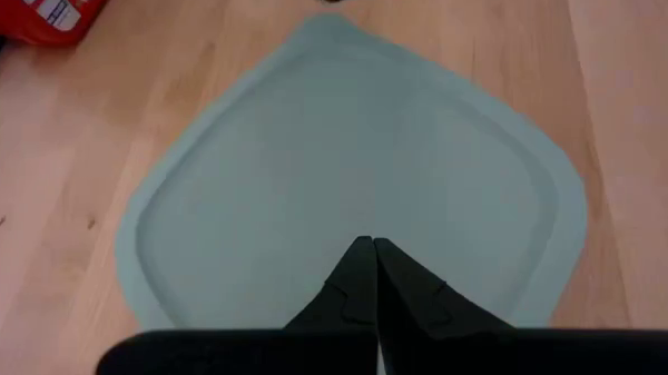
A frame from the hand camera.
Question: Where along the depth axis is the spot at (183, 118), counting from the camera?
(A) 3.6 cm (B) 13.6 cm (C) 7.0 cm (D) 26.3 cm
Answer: (D)

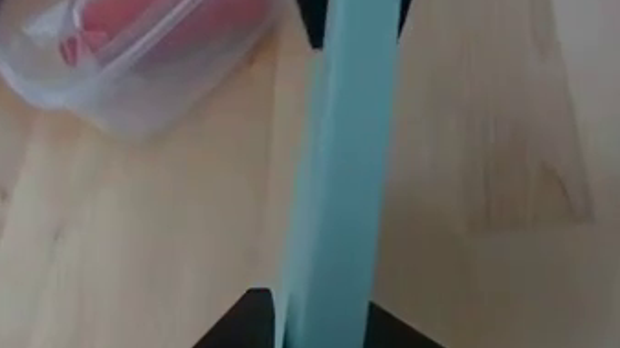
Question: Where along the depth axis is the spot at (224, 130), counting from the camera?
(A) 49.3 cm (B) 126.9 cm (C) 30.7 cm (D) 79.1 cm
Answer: (C)

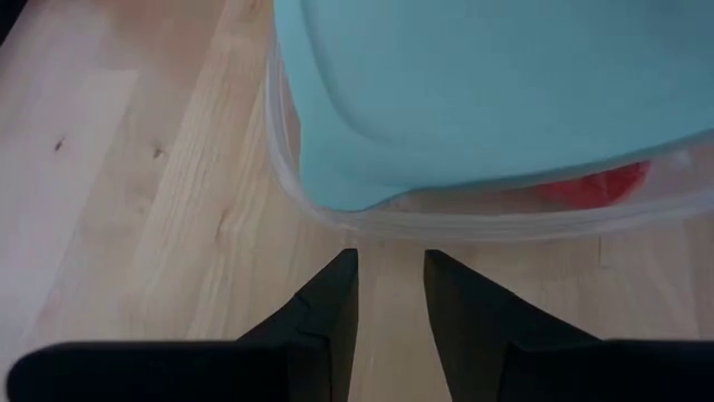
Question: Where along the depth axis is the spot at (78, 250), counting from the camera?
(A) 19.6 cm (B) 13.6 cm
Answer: (A)

